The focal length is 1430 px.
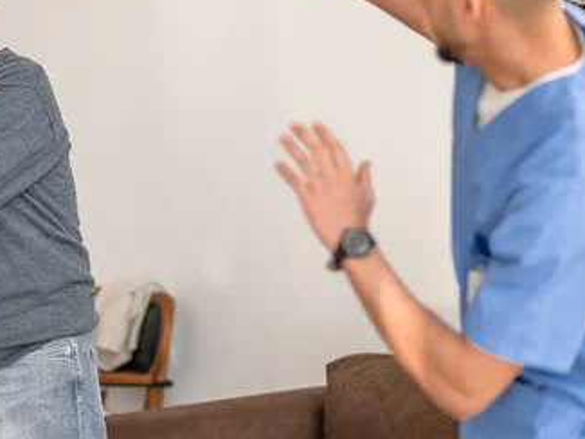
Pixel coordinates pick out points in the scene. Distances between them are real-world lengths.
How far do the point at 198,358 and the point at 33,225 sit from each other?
1471 mm

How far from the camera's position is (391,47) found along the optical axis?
3371 mm

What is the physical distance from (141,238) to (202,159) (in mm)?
293

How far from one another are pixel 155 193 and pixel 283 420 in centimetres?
86

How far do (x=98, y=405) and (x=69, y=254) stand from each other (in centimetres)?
25

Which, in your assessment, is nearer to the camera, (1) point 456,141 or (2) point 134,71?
(1) point 456,141

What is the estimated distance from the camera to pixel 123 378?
3587mm

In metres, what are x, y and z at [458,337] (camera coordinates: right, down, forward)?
(0.17, 0.12, 1.51)

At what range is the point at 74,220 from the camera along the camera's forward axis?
93.8 inches

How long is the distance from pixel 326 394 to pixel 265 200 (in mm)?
652

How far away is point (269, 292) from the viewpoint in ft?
11.7

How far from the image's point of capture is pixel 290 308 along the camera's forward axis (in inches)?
140

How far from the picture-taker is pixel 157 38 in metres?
3.67

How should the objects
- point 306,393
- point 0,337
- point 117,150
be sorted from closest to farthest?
point 0,337, point 306,393, point 117,150

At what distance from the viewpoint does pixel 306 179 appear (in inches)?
61.1

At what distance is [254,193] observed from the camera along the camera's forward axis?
358 centimetres

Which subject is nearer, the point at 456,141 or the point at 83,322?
the point at 456,141

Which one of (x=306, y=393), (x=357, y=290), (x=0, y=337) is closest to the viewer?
(x=357, y=290)

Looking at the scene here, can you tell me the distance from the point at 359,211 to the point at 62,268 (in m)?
0.89

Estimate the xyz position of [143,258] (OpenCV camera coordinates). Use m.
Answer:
(-0.39, 0.10, 3.76)

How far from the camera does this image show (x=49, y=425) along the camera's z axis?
2288 millimetres

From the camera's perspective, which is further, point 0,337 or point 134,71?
point 134,71

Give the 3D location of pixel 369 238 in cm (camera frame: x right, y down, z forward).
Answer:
(8, 2, 152)
